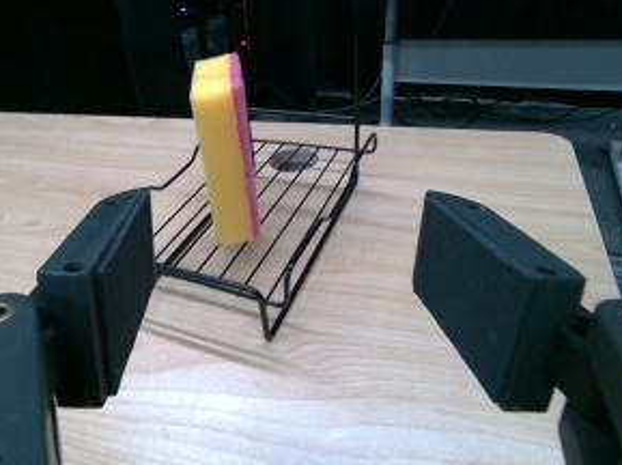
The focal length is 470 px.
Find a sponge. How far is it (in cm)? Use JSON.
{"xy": [218, 82], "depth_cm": 27.3}
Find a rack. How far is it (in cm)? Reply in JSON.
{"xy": [306, 173], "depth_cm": 45.3}
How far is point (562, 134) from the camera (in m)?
1.635
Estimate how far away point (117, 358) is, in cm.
7.6
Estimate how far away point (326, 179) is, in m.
0.439
